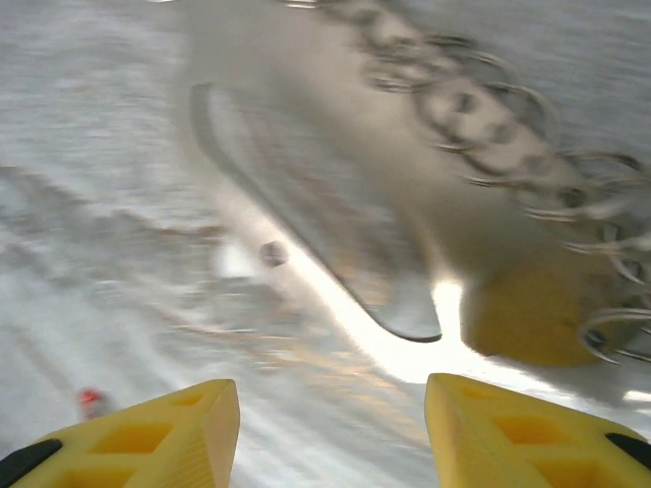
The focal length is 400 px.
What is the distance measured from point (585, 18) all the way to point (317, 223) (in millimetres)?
77

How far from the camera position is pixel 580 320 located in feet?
0.294

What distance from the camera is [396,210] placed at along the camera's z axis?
10.5 centimetres

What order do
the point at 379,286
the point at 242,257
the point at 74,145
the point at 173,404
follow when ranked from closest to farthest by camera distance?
the point at 173,404
the point at 379,286
the point at 242,257
the point at 74,145

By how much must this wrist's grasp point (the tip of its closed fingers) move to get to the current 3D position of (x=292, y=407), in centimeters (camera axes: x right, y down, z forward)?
(-1.4, 2.4, 5.2)

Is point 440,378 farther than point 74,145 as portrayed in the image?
No

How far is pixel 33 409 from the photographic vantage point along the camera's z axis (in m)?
0.284

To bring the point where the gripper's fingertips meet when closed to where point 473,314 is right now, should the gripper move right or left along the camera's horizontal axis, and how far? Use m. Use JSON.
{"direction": "right", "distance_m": 0.037}

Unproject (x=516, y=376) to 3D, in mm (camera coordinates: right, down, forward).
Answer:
(48, 34, 101)

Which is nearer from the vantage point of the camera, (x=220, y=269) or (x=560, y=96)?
(x=560, y=96)

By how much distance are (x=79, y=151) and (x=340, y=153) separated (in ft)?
0.415

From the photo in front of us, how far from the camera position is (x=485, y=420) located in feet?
0.225

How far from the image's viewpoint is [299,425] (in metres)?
0.147

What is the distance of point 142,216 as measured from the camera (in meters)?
0.159

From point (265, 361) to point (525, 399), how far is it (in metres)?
0.094

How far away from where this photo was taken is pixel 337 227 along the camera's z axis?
0.115 metres

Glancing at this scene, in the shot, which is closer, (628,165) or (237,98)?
(628,165)

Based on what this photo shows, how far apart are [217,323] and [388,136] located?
3.87 inches

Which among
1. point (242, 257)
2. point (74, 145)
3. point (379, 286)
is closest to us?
point (379, 286)

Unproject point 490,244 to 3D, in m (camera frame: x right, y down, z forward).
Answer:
(0.039, 0.000, 0.095)

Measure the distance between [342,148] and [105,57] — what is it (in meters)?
0.104

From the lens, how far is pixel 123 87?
145 mm

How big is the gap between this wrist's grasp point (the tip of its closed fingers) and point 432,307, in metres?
0.036

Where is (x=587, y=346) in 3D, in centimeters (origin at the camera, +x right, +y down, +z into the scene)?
(6.0, 2.3, 9.0)

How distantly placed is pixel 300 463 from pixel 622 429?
4.66 inches

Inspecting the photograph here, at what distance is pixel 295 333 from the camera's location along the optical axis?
0.135 m

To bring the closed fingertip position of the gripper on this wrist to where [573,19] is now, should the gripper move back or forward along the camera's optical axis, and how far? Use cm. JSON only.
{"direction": "back", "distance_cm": 1.7}
